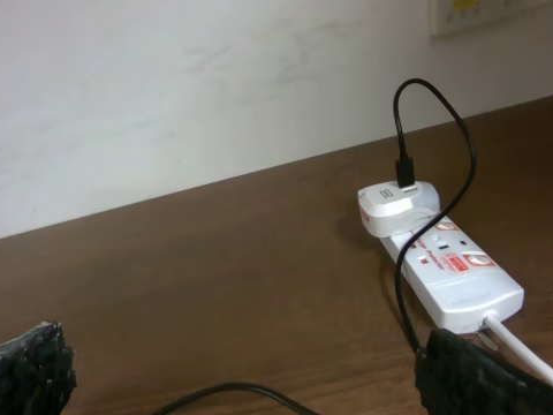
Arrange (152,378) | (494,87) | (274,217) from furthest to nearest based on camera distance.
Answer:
(494,87) > (274,217) > (152,378)

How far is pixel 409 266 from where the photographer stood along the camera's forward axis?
1.075 ft

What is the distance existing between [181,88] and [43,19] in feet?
0.672

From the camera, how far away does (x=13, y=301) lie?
44.2cm

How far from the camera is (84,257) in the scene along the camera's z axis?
0.500m

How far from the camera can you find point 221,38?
0.531m

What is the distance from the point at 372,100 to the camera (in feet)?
1.986

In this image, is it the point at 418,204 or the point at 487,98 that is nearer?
the point at 418,204

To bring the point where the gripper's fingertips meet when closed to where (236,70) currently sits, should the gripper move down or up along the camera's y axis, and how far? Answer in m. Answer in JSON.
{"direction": "up", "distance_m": 0.238}

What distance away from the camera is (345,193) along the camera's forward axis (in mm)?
507

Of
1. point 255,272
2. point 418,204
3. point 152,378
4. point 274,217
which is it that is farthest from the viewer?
point 274,217

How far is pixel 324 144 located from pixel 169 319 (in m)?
0.388

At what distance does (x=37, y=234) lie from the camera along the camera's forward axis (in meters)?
0.597

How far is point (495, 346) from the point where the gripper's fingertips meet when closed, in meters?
0.248

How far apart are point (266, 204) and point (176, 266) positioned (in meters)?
0.156

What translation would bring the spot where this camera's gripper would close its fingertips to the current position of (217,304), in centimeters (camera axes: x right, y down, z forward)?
(-5.1, 6.2, 27.2)

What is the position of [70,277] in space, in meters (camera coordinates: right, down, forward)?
(-0.265, 0.090, 0.462)

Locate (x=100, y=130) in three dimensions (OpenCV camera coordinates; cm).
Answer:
(-27.4, -12.0, 56.2)

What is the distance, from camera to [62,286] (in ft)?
1.468

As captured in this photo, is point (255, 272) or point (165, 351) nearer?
point (165, 351)

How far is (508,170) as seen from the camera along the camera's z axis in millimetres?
476

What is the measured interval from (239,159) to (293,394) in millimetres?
416

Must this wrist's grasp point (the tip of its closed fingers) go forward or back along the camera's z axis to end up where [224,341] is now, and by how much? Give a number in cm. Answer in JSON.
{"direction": "forward", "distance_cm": 22.9}

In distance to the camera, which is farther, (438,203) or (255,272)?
(255,272)

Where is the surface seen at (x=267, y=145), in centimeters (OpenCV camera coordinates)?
(-1.5, -10.1, 61.4)

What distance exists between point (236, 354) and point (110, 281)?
0.700 feet

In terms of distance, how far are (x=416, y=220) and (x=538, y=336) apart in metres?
0.126
